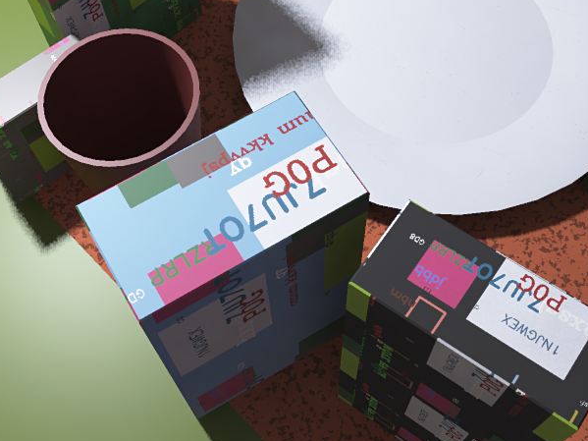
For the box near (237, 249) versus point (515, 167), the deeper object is point (515, 167).
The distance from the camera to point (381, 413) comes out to 16.7 inches.
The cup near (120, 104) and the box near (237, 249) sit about 7.5 inches from each other.
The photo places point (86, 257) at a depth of 19.6 inches.
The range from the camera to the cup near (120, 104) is 18.5 inches.
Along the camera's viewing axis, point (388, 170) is 19.8 inches out.
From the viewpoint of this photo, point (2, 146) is 18.2 inches away.
